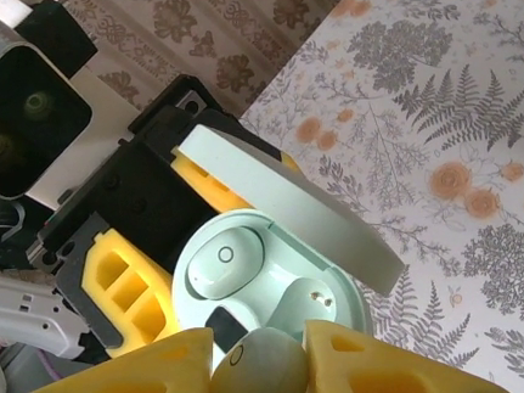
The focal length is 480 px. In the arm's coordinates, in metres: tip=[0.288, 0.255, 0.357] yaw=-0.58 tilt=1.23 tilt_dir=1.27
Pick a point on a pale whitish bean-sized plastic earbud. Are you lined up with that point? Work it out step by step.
Pale whitish bean-sized plastic earbud: at (260, 380)
Spot straight below the gripper: (257, 347)
Error right in the picture ≈ 0.007 m
Error up in the picture ≈ -0.010 m
Picture right, in the arm's axes = (cos(yaw), sin(yaw)) = (cos(-0.58), sin(-0.58)) = (0.836, -0.548)
Picture up, in the arm's axes = (-sin(yaw), cos(yaw)) = (0.548, 0.836)
Move = error right · picture right + error up · picture up = 0.007 · (0.836, -0.548) + (-0.010) · (0.548, 0.836) = (0.000, -0.012) m
New position = tip + move = (0.288, 0.255) + (0.000, -0.012) = (0.288, 0.243) m
Length of the move = √(0.000² + (-0.012)²) = 0.012 m
Lined up (within 0.02 m)? 0.012 < 0.02, so yes
